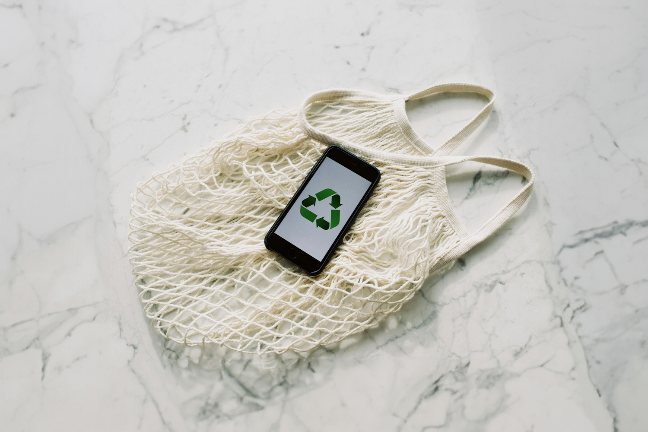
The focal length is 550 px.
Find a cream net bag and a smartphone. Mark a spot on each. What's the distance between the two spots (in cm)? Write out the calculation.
Cream net bag: at (249, 197), depth ≈ 61.1 cm
Smartphone: at (322, 209), depth ≈ 59.8 cm
Difference in the image plane ≈ 8.3 cm
Depth difference = 61.1 − 59.8 = 1.3 cm
Total distance = √(difference in the image plane² + depth difference²) = √(8.3² + 1.3²) = 8.4 cm
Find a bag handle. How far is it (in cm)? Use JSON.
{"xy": [389, 155], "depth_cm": 60.9}
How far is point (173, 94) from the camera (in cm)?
65.0
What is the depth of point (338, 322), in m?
0.579
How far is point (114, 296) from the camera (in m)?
0.613
